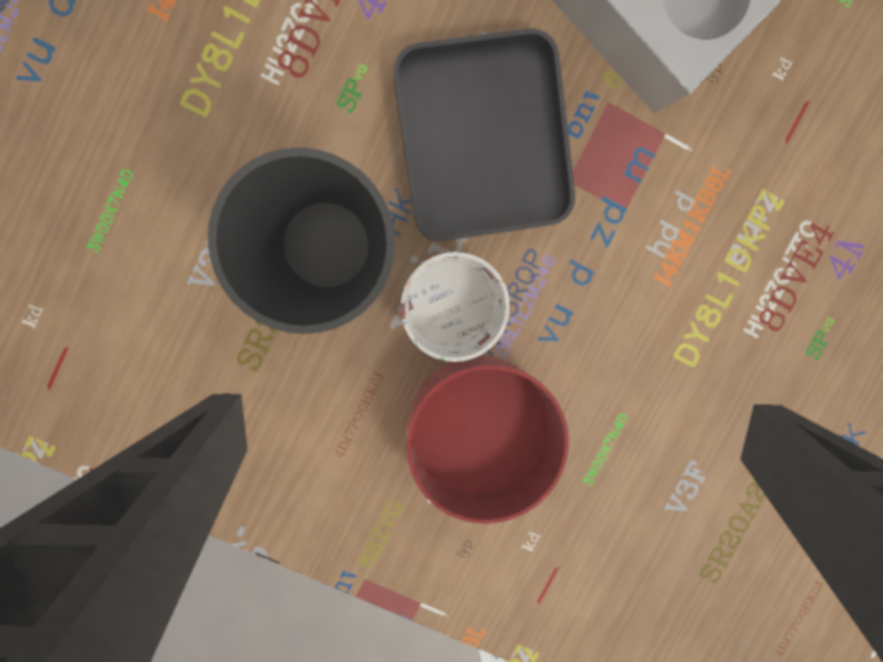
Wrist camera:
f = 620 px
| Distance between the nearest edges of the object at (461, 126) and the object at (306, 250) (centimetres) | 2.0 centimetres |
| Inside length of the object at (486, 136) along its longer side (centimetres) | 8.5 centimetres |
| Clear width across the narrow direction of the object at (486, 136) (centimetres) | 7.3 centimetres |
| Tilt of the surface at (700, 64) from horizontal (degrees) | 0° |
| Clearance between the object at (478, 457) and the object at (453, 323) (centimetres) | 0.4 centimetres |
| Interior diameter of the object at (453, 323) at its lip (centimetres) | 4.6 centimetres |
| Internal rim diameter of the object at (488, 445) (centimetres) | 7.2 centimetres |
